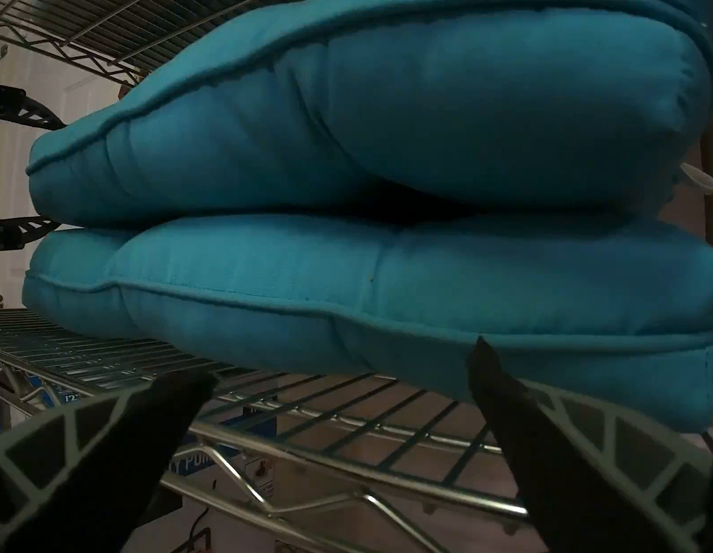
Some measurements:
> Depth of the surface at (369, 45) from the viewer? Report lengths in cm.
Approx. 13.1 centimetres.
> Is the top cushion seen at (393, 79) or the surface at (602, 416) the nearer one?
The surface at (602, 416).
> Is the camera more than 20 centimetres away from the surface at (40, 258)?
Yes.
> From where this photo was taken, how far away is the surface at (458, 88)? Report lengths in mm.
Approx. 120 millimetres.
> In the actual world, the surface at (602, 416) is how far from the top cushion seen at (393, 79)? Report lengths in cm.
Approx. 10.8 centimetres.
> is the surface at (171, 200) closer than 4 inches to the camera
No.
